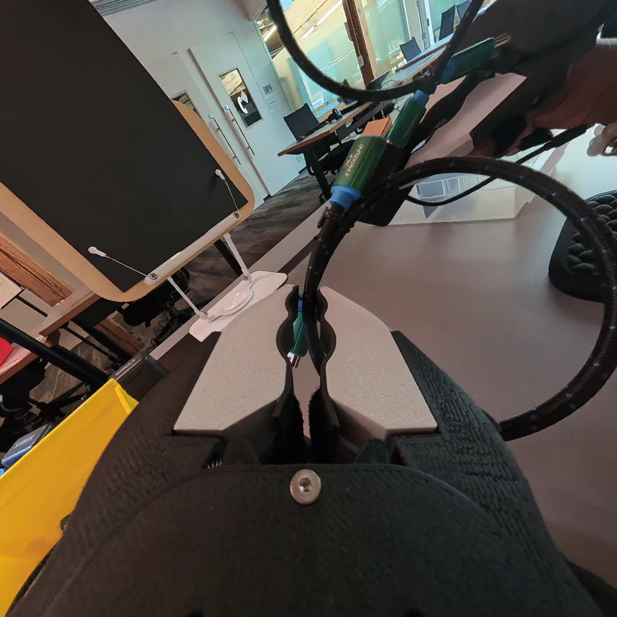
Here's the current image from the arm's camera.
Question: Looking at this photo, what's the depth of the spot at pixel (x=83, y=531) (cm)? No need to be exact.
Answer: The spot at pixel (x=83, y=531) sits about 5 cm away.

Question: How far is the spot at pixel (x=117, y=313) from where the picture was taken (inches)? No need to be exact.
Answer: That's 123 in.

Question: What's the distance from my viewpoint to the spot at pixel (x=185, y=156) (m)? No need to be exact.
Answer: I'd say 0.48 m.

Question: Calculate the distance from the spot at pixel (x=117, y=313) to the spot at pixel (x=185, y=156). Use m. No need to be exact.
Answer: About 3.39 m, straight-line.

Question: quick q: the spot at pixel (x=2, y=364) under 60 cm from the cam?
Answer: no

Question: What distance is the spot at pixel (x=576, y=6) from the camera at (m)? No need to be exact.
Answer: It's 0.15 m away.

